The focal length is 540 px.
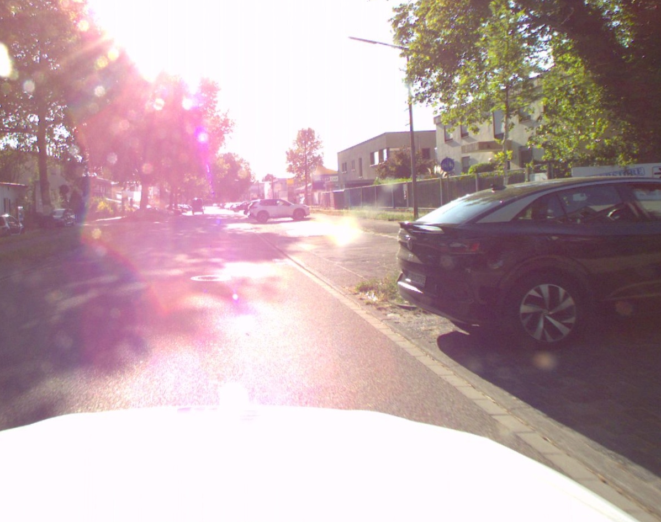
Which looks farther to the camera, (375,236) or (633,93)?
(633,93)

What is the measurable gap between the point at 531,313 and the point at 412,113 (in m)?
21.3

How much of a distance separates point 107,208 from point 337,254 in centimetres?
6238

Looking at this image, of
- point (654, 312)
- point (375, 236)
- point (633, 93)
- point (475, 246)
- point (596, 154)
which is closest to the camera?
point (475, 246)

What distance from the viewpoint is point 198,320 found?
7.10 meters

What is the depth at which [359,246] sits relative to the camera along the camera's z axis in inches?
686

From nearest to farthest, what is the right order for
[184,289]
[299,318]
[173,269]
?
[299,318]
[184,289]
[173,269]

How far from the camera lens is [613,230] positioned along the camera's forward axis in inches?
238

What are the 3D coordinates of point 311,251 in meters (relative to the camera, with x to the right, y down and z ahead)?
(-0.72, -0.31, 16.73)

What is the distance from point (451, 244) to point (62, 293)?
23.7ft

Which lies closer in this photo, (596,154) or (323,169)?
(596,154)

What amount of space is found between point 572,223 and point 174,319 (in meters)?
4.74

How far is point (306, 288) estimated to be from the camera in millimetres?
9926

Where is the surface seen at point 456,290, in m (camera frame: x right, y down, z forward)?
(1.17, 0.27, 5.78)

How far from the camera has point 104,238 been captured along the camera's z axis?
23.9 metres

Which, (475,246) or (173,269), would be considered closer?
(475,246)

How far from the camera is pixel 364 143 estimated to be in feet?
212

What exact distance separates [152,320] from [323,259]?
7677 millimetres

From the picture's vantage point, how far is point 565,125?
2457 centimetres

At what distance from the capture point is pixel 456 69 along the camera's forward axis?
9.10 metres

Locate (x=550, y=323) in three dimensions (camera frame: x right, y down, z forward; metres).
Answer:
(2.02, 0.56, 5.89)

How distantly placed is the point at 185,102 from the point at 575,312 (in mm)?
51897

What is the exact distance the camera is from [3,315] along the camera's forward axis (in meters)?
7.43
